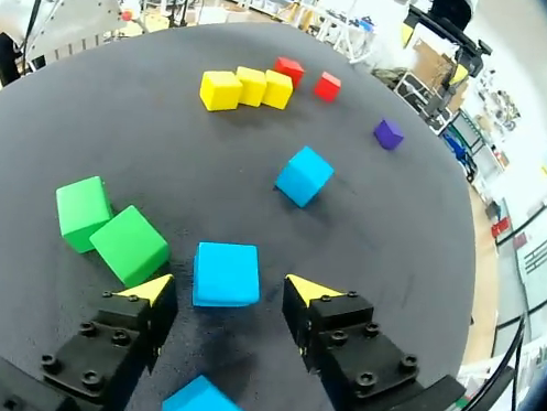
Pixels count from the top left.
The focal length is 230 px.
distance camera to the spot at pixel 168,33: 0.28 m
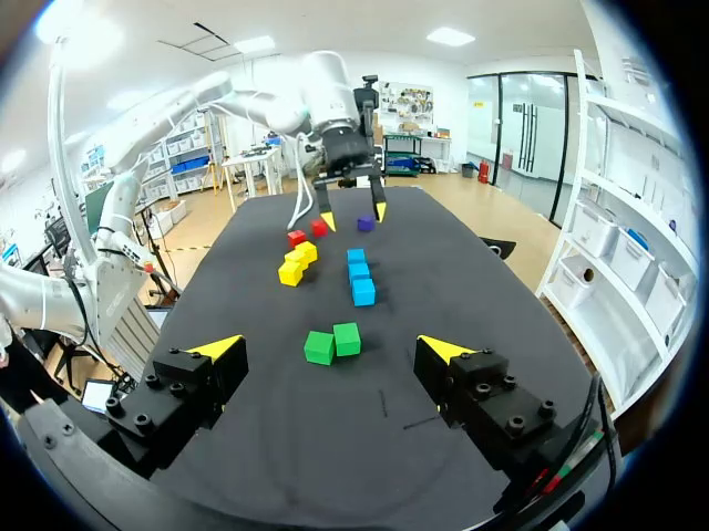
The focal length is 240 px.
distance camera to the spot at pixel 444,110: 3.80 m
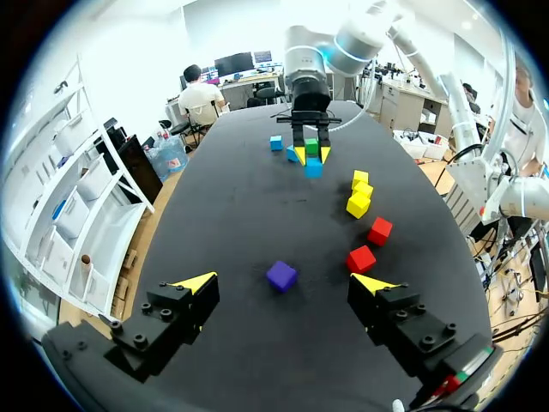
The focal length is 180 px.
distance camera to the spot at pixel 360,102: 2.28 m
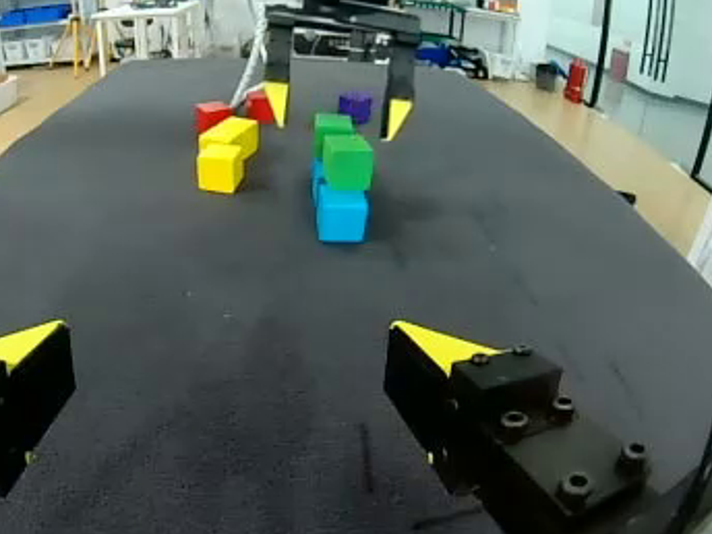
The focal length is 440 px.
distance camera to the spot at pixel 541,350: 0.24 m
